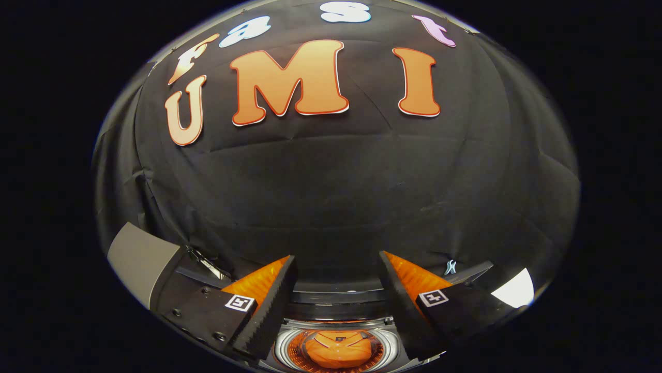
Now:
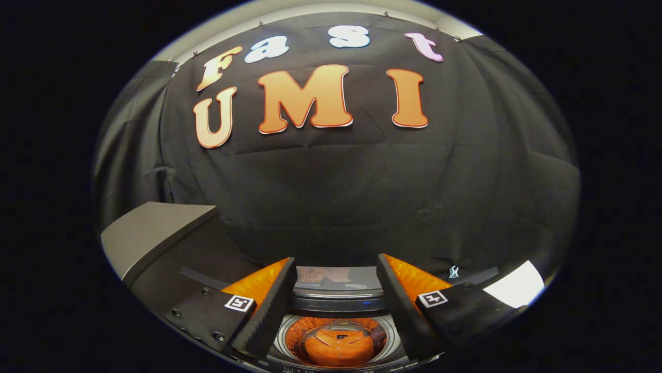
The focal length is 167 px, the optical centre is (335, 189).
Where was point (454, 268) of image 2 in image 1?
[451, 264]
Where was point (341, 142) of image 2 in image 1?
[334, 132]
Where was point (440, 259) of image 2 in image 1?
[440, 258]
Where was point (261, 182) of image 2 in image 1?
[242, 181]
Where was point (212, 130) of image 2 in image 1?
[183, 126]
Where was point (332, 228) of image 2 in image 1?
[325, 230]
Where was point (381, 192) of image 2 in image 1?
[381, 191]
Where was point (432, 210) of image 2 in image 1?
[436, 208]
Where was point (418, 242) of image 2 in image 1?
[418, 240]
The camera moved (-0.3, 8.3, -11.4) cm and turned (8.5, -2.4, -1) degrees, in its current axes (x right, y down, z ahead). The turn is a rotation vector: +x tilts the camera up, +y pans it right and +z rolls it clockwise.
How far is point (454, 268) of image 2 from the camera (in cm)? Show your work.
Match in image 1: (451, 264)
Lens distortion: too large to triangulate
Estimated depth ≈ 88.9 cm
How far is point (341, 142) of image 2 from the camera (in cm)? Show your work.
Match in image 1: (334, 132)
Lens distortion: too large to triangulate
Estimated depth ≈ 63.7 cm
